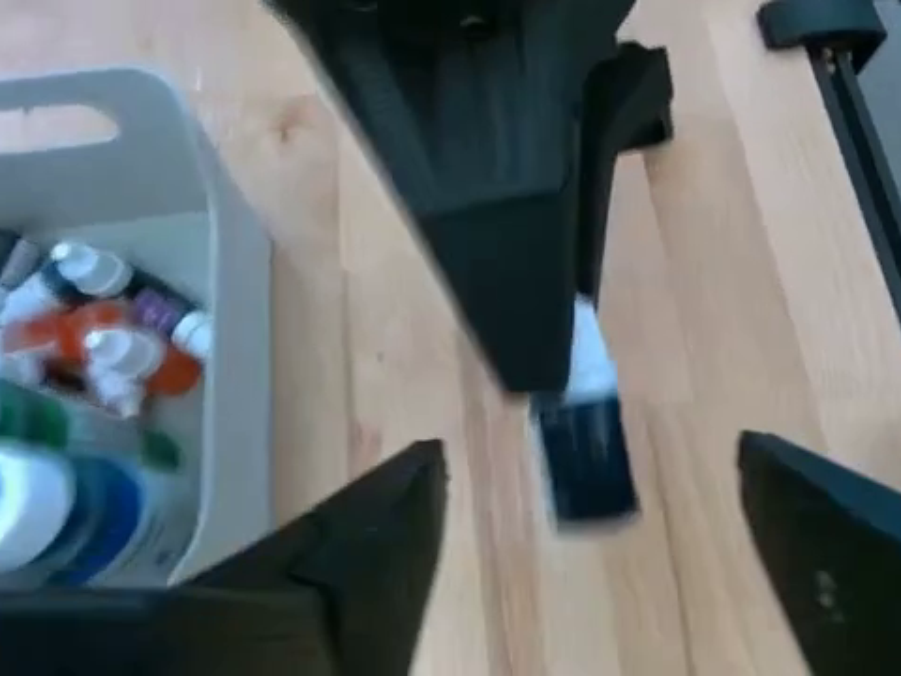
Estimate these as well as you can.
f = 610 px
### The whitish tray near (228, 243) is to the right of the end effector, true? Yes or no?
No

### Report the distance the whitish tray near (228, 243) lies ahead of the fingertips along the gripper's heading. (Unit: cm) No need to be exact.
12cm

